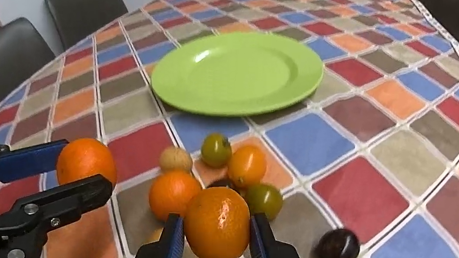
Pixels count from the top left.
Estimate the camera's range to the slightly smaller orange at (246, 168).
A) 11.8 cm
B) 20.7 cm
B) 20.7 cm
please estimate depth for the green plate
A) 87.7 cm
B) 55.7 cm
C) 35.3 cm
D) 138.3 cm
C) 35.3 cm
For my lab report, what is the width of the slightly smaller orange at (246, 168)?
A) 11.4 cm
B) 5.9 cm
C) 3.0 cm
C) 3.0 cm
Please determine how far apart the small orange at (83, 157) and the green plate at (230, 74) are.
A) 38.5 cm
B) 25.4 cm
B) 25.4 cm
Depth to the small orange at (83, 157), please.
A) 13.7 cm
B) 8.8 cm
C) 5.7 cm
A) 13.7 cm
